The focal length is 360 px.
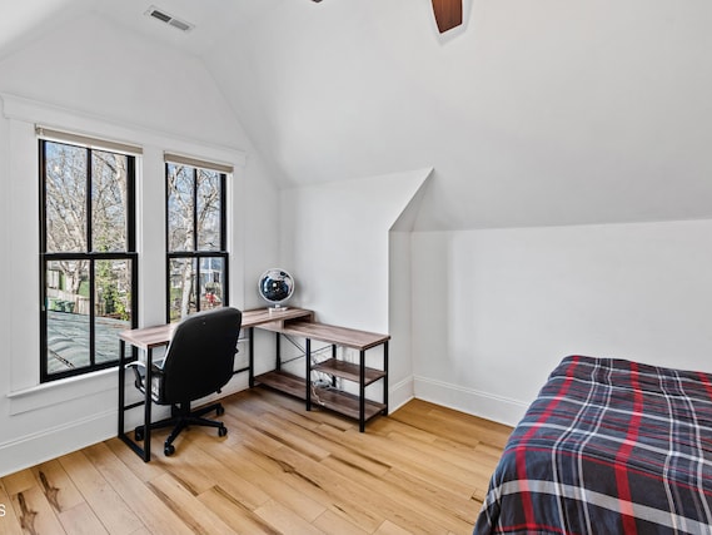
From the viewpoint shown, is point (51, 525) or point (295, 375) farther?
point (295, 375)

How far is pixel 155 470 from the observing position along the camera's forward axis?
2.24 meters

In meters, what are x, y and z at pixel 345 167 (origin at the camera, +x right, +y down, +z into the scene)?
(-0.08, -0.87, 3.13)

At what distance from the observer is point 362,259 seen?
315 centimetres

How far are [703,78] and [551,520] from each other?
6.68ft

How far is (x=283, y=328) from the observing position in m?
3.23

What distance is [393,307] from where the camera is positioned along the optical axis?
10.0 ft

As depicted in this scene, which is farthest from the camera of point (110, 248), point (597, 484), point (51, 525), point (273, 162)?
point (273, 162)

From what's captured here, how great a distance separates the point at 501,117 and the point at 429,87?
48 centimetres

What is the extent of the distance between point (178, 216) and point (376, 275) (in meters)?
1.74

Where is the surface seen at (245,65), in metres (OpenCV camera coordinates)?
(-0.85, -1.57, 2.83)

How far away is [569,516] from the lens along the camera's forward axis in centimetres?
113

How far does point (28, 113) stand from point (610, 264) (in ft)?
12.5

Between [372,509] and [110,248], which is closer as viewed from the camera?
[372,509]

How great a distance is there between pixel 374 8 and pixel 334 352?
104 inches

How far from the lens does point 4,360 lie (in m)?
2.19

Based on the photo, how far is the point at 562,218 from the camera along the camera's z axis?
8.19 feet

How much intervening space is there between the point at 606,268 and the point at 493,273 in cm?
75

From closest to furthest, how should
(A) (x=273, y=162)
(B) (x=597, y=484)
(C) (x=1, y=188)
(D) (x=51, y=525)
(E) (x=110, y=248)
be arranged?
1. (B) (x=597, y=484)
2. (D) (x=51, y=525)
3. (C) (x=1, y=188)
4. (E) (x=110, y=248)
5. (A) (x=273, y=162)

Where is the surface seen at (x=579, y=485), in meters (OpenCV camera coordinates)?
(0.73, 0.71, 1.16)

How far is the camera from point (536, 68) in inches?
74.9

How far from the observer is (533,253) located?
105 inches

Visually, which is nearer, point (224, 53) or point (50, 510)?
point (50, 510)
